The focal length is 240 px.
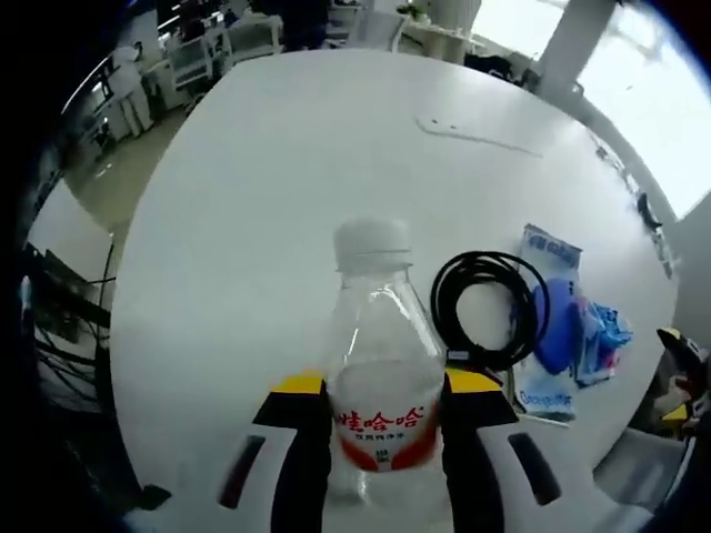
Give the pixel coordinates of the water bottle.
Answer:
[377,366]

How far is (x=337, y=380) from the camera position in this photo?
8.1 cm

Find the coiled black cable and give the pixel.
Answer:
(487,305)

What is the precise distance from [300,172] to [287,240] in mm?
91

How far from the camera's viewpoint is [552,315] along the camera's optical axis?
201 mm

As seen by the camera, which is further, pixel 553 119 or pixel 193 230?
pixel 553 119

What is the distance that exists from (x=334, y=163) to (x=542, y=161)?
418mm

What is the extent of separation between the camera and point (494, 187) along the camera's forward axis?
0.28m

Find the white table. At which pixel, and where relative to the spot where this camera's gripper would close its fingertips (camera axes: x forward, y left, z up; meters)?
[278,167], offset (0.116, 0.116, 0.175)

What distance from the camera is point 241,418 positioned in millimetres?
137

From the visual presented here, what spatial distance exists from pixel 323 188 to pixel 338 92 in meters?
0.26

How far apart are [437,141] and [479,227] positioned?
157 millimetres

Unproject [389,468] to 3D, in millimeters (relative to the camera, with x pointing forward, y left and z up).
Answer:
(79, -5, -88)

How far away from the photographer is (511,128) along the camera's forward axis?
395 mm

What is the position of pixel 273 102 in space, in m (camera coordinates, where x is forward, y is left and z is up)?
(0.307, 0.186, 0.301)

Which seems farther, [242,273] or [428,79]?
[428,79]

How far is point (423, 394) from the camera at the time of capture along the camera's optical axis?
0.254 ft

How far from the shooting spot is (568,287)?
0.22 m

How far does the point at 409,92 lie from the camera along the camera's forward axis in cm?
37.5

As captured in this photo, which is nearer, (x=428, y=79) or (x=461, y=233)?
(x=461, y=233)
